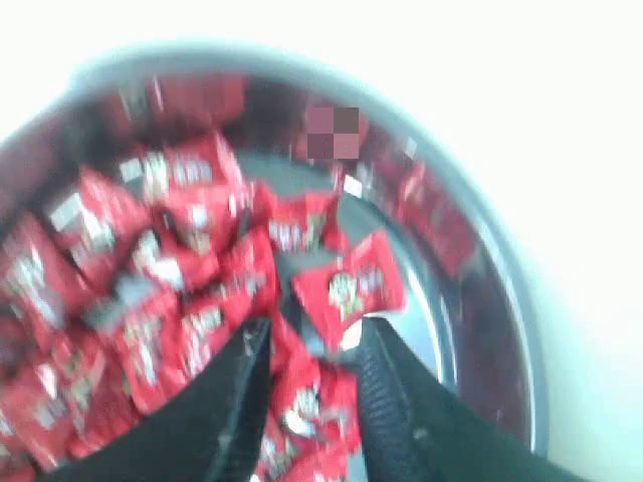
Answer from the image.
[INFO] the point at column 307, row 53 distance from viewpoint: 8.3 in
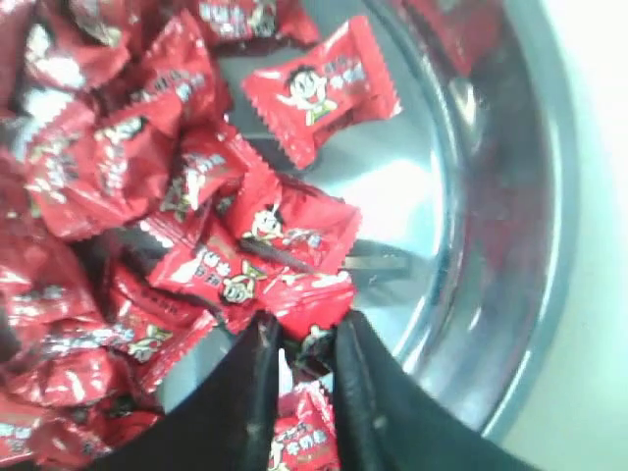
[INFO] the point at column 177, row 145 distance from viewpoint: 5.7 in
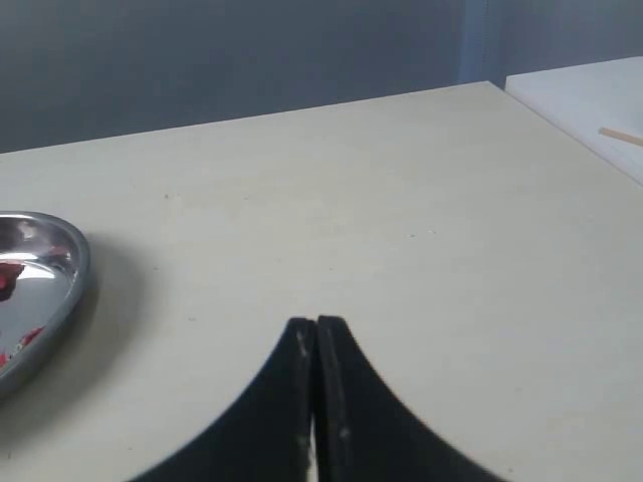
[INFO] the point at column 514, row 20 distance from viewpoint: 28.6 in
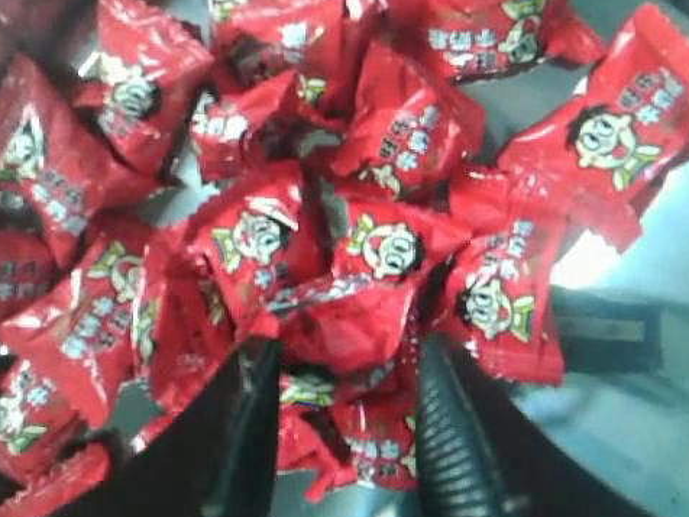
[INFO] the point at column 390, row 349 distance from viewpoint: 5.4 in
